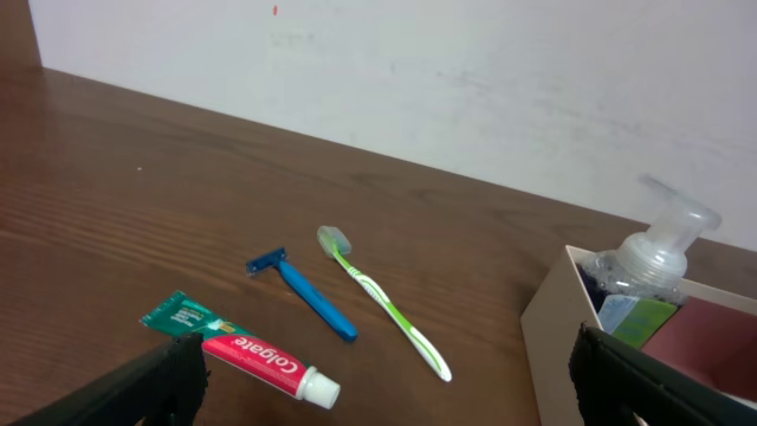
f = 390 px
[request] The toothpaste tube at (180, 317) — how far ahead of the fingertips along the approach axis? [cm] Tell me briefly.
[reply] Estimated 14.2 cm.
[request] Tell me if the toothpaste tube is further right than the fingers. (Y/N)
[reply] N.
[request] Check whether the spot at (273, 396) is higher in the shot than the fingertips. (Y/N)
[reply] N.
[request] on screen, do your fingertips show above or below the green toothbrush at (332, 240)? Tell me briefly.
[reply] The fingertips appear below the green toothbrush at (332, 240) in the photo.
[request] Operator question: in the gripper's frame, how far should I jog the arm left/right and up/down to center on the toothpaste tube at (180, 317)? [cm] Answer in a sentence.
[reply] Shift 14.4 cm left and 11.5 cm down.
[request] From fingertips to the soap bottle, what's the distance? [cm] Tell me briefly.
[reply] roughly 26.0 cm
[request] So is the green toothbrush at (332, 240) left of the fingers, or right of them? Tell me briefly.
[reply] The green toothbrush? left.
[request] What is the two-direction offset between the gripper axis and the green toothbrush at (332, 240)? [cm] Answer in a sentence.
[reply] You'd move 4.9 cm left and 12.1 cm down.
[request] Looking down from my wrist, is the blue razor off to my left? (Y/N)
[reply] Y.
